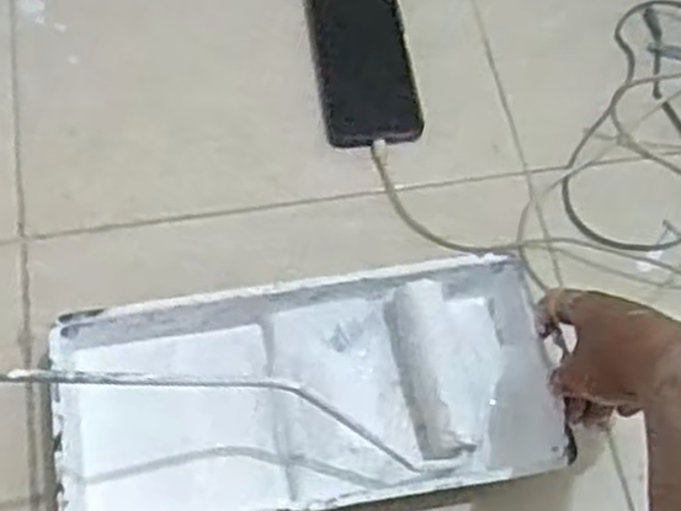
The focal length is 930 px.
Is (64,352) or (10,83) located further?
(10,83)

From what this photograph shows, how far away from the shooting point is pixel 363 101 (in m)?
0.782

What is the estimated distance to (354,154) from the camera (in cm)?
76.2

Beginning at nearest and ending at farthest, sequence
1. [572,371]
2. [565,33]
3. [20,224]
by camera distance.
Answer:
[572,371] → [20,224] → [565,33]

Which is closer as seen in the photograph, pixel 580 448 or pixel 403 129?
pixel 580 448

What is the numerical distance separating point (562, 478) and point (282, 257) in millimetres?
260

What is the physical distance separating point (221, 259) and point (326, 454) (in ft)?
0.602

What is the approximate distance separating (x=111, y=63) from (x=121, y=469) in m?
0.351

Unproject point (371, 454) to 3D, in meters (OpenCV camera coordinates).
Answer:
(0.020, 0.132, 0.618)

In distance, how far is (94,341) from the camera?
624 mm

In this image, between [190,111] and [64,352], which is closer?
[64,352]

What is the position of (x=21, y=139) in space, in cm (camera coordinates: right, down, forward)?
(-25.7, -9.3, 74.3)

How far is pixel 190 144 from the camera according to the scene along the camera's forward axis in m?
0.764

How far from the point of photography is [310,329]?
0.652 meters

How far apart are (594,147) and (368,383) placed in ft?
0.970

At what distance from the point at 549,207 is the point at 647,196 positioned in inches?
3.11

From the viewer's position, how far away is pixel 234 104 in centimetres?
78.2

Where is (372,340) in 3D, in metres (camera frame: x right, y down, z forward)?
(0.022, 0.059, 0.649)

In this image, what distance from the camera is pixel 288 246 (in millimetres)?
726

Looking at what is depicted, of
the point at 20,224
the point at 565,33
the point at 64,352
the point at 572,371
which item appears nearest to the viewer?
the point at 572,371

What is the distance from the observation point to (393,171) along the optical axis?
759 mm

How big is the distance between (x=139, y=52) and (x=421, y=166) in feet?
0.853

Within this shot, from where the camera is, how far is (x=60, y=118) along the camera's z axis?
0.760m
